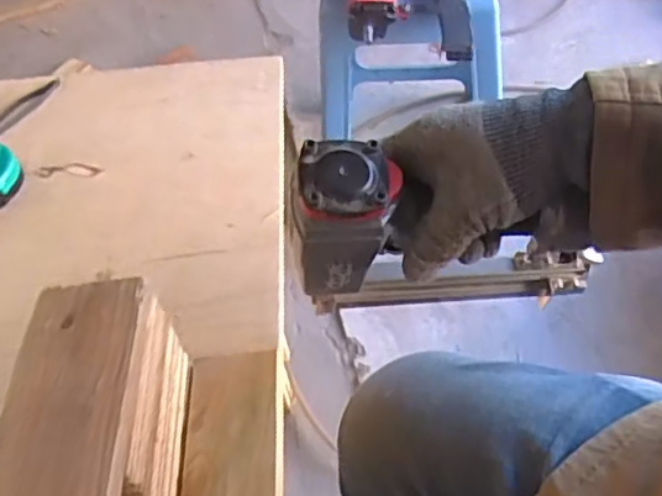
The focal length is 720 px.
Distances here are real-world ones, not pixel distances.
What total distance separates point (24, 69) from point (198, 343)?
1.429 meters

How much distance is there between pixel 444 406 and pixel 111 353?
0.913ft

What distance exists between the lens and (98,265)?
2.066ft

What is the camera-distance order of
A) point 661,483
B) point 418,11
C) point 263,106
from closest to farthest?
point 661,483
point 263,106
point 418,11

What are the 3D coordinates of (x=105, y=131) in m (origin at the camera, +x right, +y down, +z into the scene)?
(-0.219, -0.116, 0.725)

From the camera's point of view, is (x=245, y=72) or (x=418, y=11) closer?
(x=245, y=72)

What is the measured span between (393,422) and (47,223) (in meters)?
0.344

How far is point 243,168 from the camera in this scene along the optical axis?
0.677 metres

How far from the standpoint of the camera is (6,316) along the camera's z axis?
0.611m

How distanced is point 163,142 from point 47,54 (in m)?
1.252

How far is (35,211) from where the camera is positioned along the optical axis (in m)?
0.666

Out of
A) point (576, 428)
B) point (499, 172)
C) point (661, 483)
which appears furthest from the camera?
point (576, 428)

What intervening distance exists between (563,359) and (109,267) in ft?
2.906

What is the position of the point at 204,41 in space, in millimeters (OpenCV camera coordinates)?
(-309, -510, 1776)

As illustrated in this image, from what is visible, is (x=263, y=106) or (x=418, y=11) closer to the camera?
(x=263, y=106)

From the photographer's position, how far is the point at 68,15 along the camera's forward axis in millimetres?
1820

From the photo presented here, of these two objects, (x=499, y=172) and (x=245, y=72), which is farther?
(x=245, y=72)

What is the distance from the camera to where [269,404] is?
0.527m

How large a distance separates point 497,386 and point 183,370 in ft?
0.773

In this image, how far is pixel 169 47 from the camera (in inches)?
70.18

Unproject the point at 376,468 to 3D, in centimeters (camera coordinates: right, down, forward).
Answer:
(3.9, 18.1, 62.0)

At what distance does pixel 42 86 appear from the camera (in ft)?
2.520

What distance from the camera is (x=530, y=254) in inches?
20.63
